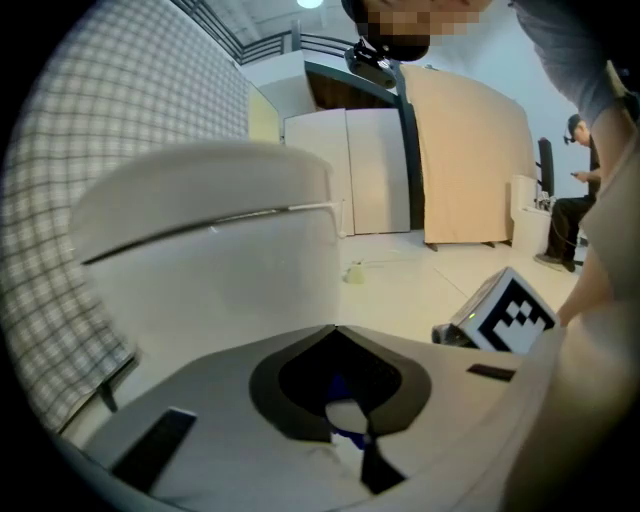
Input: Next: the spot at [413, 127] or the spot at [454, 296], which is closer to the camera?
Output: the spot at [454, 296]
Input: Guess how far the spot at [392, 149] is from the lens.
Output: 1.59 metres
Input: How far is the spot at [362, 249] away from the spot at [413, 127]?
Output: 1.61 metres
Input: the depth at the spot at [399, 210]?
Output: 1.79 metres
